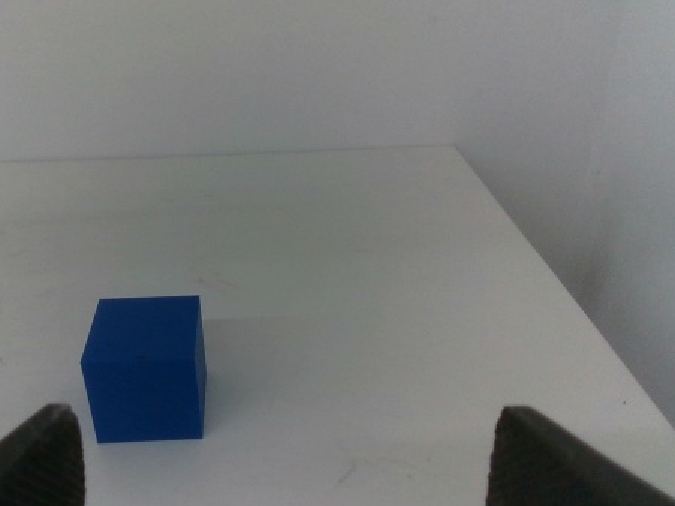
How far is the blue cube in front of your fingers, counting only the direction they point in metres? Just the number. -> 0.16
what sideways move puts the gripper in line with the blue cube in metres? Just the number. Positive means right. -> -0.05
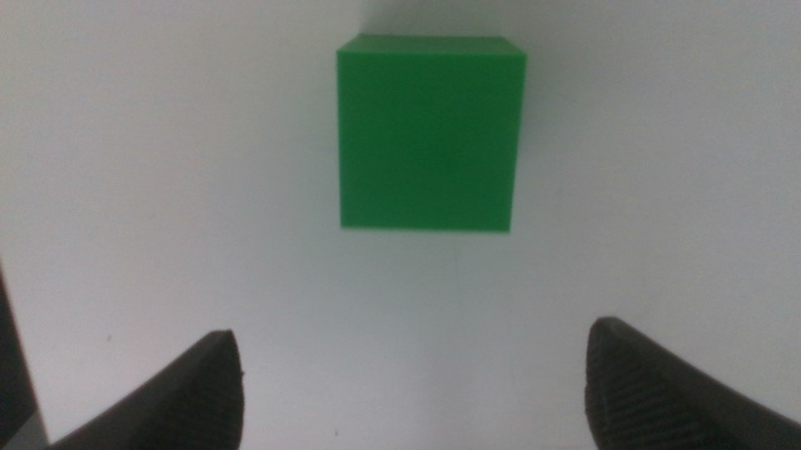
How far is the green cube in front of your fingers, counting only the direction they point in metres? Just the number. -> 0.05
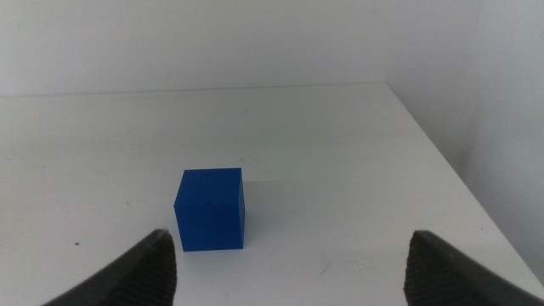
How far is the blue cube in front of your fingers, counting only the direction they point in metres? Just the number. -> 0.16
